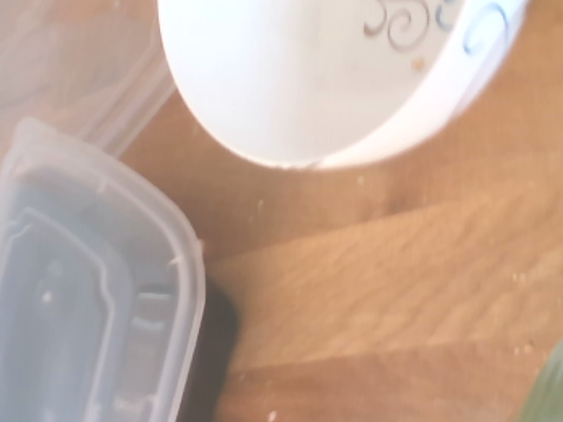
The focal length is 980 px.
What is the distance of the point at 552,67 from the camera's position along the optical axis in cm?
34.0

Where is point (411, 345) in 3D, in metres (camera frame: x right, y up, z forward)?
(0.049, -0.051, 0.376)

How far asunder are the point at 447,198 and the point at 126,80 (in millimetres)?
195

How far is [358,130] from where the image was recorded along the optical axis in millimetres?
351

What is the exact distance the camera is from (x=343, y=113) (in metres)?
0.367

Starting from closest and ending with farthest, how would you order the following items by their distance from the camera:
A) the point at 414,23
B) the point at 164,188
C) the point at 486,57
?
the point at 486,57 → the point at 414,23 → the point at 164,188

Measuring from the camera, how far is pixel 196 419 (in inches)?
17.38

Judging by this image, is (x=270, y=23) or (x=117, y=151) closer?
(x=270, y=23)

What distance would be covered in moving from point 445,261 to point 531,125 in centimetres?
5.9

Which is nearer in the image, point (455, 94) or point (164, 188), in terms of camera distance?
point (455, 94)

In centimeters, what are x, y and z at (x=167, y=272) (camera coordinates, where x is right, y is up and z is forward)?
(-4.5, -2.4, 38.7)

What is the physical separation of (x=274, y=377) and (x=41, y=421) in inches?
4.10

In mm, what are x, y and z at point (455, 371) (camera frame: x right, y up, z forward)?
(63, -58, 364)

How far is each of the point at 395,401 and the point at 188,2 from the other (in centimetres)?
17.3

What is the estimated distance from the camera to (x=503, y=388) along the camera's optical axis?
35.1cm

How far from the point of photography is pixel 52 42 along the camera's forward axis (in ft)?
1.754

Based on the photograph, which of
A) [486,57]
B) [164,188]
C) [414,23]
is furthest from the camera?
[164,188]

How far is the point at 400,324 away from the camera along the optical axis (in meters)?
0.379

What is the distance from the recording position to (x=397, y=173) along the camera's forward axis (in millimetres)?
381

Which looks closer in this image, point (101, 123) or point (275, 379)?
point (275, 379)

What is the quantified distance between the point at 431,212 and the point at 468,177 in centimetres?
2.0

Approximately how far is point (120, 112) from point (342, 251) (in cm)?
15.6

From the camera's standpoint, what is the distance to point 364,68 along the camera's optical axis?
0.382 m
